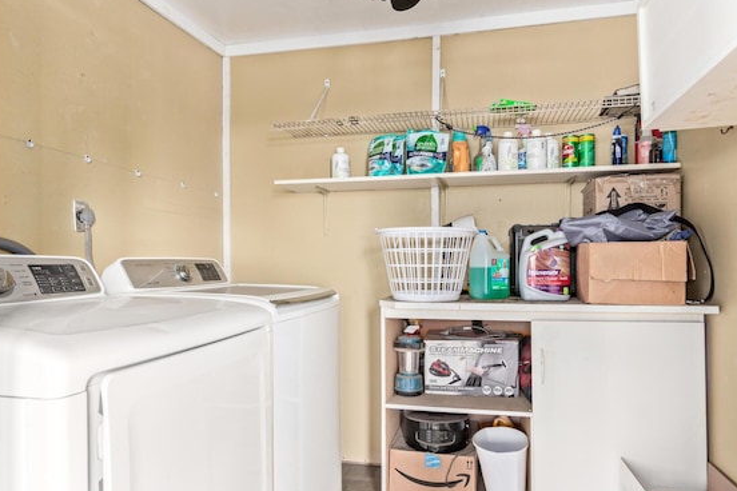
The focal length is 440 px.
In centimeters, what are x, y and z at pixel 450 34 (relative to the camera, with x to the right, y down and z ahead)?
(44, -112, 234)

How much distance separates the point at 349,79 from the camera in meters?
2.51

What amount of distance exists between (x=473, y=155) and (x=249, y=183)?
1.30 metres

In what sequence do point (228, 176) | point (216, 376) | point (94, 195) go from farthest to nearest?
point (228, 176), point (94, 195), point (216, 376)

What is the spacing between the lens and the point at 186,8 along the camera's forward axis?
228 cm

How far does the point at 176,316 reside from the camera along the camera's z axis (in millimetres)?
1064

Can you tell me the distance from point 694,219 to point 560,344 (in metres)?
0.77

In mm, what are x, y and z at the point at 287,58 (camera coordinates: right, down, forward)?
(-462, -1082, 2601)

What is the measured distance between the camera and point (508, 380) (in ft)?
6.48

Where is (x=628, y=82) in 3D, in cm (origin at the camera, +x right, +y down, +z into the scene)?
(128, -80, 214)

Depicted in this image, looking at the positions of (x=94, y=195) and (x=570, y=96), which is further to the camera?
(x=570, y=96)

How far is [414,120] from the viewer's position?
2.34m

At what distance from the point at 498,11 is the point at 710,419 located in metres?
2.05

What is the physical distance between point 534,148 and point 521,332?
0.91m

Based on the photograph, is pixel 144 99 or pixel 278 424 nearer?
pixel 278 424

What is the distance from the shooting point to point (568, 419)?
1686 mm

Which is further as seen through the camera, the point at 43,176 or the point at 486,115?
the point at 486,115

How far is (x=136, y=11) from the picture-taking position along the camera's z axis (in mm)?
2046

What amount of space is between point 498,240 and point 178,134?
5.63 feet

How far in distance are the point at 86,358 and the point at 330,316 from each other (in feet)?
3.87

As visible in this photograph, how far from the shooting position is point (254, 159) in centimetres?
264

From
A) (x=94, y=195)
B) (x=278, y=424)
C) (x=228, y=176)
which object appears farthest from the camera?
(x=228, y=176)

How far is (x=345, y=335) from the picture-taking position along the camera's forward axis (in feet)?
8.06
